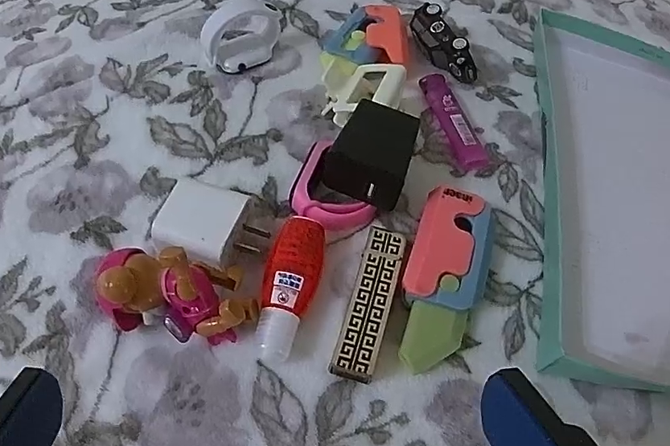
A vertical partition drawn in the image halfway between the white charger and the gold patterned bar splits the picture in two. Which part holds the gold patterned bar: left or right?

right

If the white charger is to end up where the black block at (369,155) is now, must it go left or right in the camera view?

right

